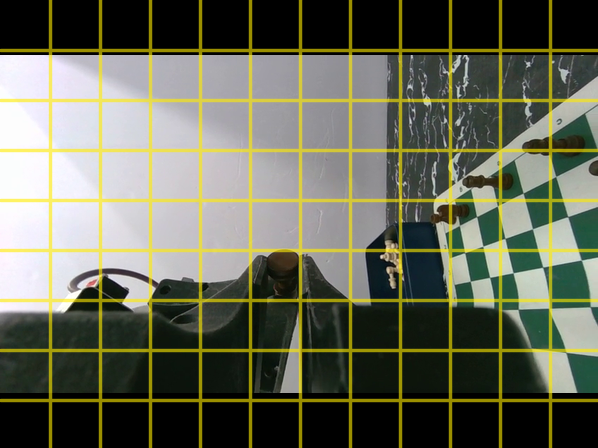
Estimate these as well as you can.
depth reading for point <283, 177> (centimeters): 70.5
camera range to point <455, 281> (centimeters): 41.7
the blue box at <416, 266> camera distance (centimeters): 45.5
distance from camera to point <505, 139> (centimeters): 32.2
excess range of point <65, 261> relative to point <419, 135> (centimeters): 16.9
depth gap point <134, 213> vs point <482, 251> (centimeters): 32.6
